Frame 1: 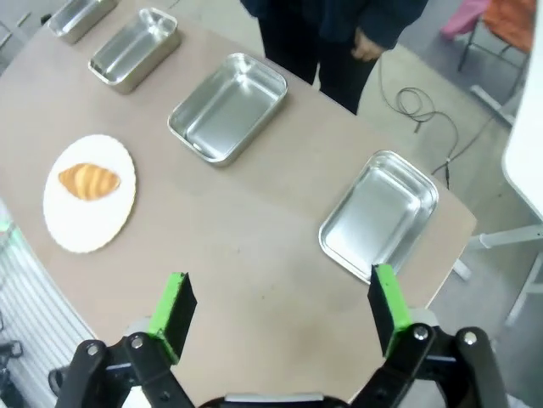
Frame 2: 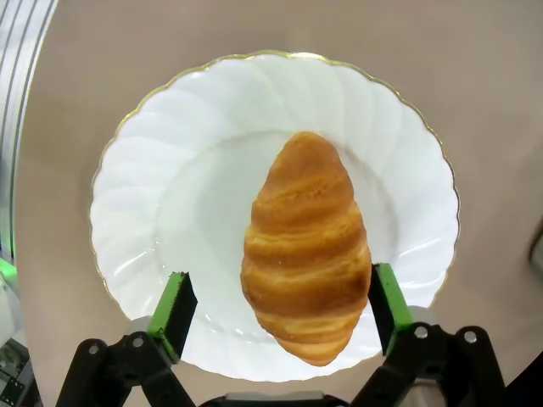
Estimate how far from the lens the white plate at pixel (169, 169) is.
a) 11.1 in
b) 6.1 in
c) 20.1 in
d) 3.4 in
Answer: b) 6.1 in
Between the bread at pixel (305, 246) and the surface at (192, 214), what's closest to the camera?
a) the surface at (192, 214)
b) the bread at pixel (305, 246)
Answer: b) the bread at pixel (305, 246)
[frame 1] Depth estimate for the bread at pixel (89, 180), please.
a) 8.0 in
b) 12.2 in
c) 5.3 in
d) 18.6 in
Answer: d) 18.6 in
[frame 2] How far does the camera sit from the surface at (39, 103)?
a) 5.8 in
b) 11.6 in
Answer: a) 5.8 in
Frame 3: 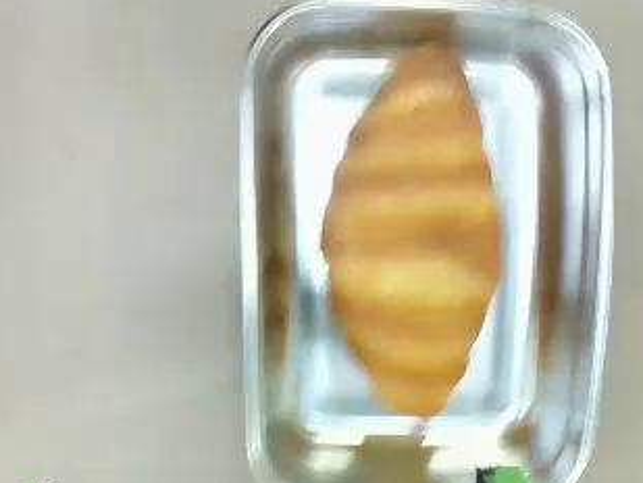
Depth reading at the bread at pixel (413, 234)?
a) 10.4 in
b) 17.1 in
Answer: a) 10.4 in
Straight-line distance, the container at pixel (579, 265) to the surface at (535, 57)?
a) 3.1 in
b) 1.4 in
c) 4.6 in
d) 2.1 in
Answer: a) 3.1 in
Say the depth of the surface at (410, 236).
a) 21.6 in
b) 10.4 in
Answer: b) 10.4 in
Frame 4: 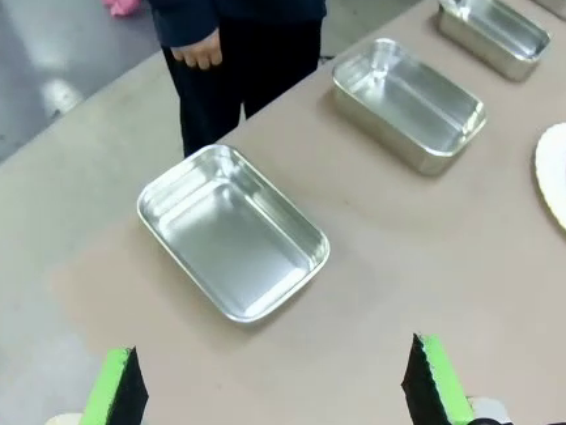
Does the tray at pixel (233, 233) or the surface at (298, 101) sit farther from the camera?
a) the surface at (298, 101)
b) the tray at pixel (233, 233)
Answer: a) the surface at (298, 101)
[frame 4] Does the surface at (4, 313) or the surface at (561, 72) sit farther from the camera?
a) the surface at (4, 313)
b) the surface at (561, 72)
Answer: a) the surface at (4, 313)
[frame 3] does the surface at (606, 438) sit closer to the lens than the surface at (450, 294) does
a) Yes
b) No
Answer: b) No
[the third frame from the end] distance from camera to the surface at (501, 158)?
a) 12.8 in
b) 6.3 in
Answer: b) 6.3 in
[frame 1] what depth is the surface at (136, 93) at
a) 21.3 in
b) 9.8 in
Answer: a) 21.3 in
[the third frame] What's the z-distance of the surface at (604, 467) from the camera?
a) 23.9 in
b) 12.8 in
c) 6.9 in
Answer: b) 12.8 in
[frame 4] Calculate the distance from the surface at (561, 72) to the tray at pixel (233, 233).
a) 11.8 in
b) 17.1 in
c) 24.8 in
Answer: c) 24.8 in
